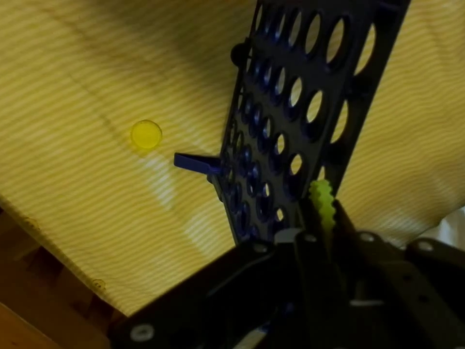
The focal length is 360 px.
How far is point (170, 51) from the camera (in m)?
0.350
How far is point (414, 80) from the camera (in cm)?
41.2
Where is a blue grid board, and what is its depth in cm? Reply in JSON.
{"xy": [263, 187], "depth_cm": 23.8}
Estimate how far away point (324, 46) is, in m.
0.172
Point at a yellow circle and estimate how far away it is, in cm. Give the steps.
Location: (147, 130)
Opposite edges: (135, 123), (156, 145)
Size in pixels = √((156 − 135)² + (145 − 123)²) = 30 px
Physical size ≈ 3.2 cm
Depth = focal length × physical size ÷ size in pixels = 360 × 3.2 ÷ 30 = 38.4 cm
